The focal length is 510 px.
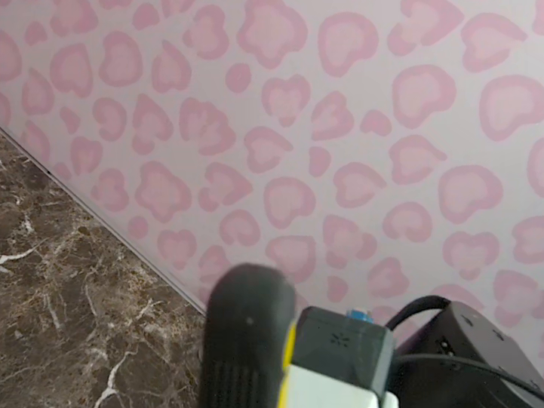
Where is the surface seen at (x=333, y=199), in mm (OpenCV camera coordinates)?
(76, -5, 695)

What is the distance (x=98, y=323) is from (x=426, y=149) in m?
0.434

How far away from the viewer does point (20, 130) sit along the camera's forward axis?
2.464ft

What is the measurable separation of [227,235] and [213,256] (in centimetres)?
4.0

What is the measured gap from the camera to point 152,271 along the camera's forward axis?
66.6cm

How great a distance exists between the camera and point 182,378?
0.563 meters

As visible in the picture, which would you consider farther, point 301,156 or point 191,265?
point 191,265

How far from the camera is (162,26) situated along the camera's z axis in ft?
2.186

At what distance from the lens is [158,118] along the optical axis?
706 millimetres

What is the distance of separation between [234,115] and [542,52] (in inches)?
13.87

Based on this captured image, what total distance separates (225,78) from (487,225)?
1.213 feet

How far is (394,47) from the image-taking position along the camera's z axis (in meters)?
0.625

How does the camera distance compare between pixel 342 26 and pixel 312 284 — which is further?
pixel 312 284

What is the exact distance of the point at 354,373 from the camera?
0.497 ft

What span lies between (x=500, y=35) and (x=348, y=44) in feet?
0.526

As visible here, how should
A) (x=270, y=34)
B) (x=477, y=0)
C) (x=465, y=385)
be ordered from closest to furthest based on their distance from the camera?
1. (x=465, y=385)
2. (x=477, y=0)
3. (x=270, y=34)

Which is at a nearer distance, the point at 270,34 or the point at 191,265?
the point at 270,34

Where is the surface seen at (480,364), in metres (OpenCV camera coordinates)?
(0.082, 0.061, 0.220)

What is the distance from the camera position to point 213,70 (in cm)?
67.3

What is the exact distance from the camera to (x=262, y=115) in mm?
679

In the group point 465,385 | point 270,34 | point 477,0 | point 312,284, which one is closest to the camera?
point 465,385

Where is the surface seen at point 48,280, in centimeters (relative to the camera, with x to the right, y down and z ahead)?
(-24.9, 7.9, 52.8)

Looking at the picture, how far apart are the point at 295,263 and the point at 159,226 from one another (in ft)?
0.689
